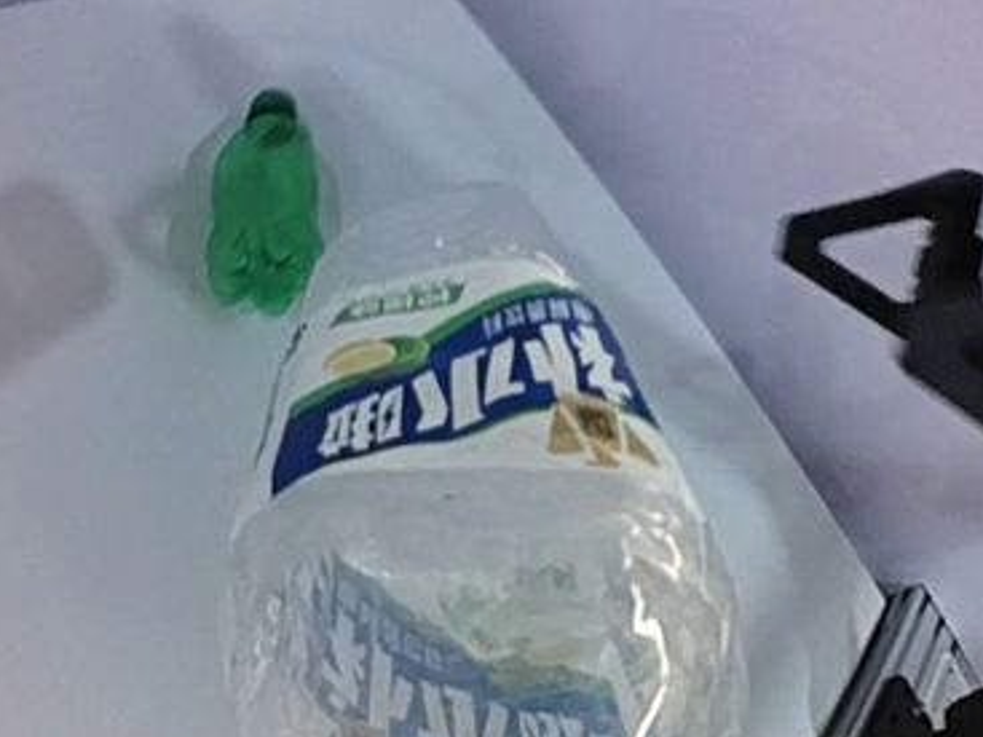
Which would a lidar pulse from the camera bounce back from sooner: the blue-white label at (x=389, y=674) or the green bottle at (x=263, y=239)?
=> the blue-white label
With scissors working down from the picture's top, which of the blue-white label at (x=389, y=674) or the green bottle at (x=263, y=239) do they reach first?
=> the green bottle
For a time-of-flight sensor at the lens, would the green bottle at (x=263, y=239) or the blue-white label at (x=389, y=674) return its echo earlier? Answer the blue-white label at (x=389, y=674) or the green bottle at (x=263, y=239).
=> the blue-white label
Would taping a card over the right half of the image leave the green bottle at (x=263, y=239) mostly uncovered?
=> yes
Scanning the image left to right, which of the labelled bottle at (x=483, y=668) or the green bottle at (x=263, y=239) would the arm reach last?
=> the labelled bottle
